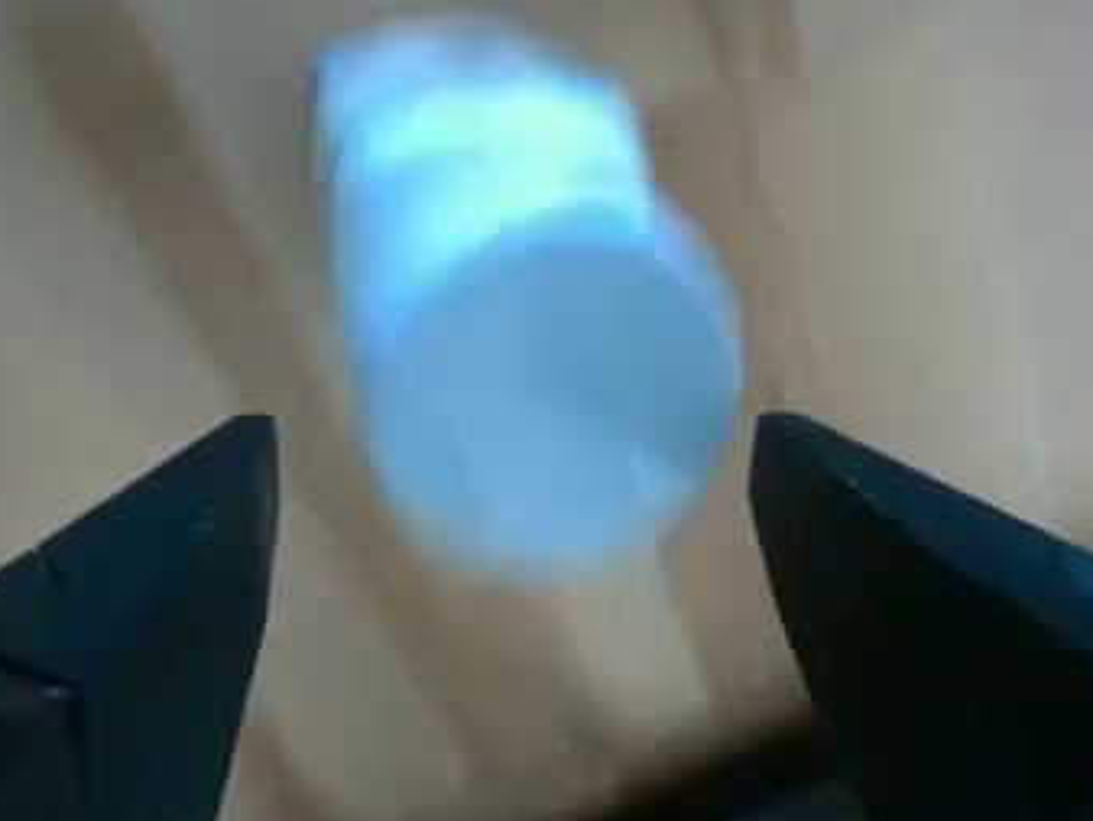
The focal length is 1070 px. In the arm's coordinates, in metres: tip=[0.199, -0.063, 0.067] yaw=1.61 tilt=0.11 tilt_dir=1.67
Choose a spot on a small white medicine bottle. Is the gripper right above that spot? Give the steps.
Small white medicine bottle: at (530, 348)
Spot straight below the gripper: (551, 481)
Error right in the image ≈ -0.005 m
Error up in the image ≈ 0.020 m
Image right, in the arm's axes = (cos(yaw), sin(yaw)) = (cos(1.61), sin(1.61)) = (-0.039, 0.999)
Image up, in the arm's axes = (-sin(yaw), cos(yaw)) = (-0.999, -0.039)
Move = error right × image right + error up × image up = -0.005 × (-0.039, 0.999) + 0.020 × (-0.999, -0.039) = (-0.020, -0.006) m
Target = tip + move = (0.199, -0.063) + (-0.020, -0.006) = (0.179, -0.069) m
Length of the move = √((-0.020)² + (-0.006)²) = 0.021 m
Lined up (within 0.02 m)? 0.021 ≥ 0.02, so no
